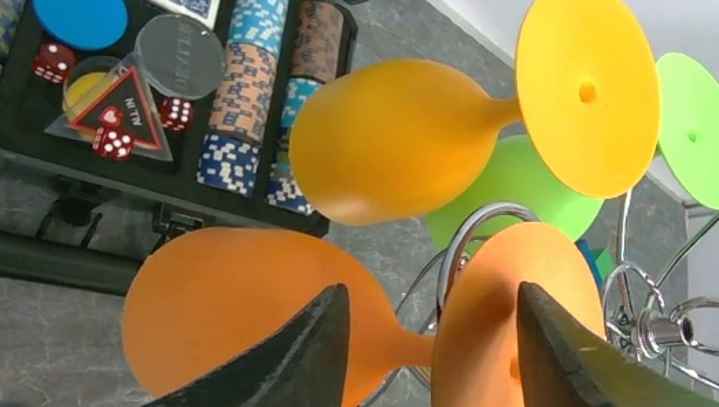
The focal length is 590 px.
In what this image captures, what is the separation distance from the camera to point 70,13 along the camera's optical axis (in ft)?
1.244

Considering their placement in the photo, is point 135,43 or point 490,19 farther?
point 490,19

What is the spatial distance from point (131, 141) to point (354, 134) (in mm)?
177

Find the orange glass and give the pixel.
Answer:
[222, 314]

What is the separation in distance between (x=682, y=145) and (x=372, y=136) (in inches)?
5.47

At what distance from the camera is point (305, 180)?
310 millimetres

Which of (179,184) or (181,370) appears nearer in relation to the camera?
(181,370)

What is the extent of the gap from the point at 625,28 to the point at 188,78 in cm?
29.5

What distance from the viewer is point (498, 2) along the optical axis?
2.269 feet

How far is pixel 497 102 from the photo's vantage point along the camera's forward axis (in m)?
0.237

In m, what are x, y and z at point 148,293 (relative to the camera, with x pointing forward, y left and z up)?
(0.240, 0.080, -0.035)

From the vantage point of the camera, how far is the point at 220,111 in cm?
42.1

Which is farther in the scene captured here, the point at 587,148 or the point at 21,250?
the point at 21,250

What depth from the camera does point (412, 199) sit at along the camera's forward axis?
0.270m

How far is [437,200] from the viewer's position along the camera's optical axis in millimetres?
268

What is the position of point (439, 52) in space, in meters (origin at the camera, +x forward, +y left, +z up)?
(0.665, -0.092, 0.170)

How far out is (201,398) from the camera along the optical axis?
0.079 metres

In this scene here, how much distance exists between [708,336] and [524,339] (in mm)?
1017
